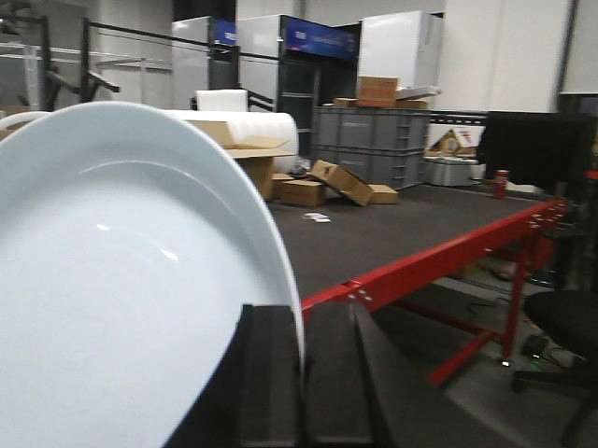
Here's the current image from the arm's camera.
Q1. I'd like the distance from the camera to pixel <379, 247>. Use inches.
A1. 42.0 inches.

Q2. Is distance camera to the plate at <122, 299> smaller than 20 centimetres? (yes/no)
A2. Yes.

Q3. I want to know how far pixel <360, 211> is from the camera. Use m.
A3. 1.388 metres.

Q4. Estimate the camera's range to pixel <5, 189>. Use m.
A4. 0.189 metres.

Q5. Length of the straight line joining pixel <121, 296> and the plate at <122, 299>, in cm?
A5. 0.1 centimetres.

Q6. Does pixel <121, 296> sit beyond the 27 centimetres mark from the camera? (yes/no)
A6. No.

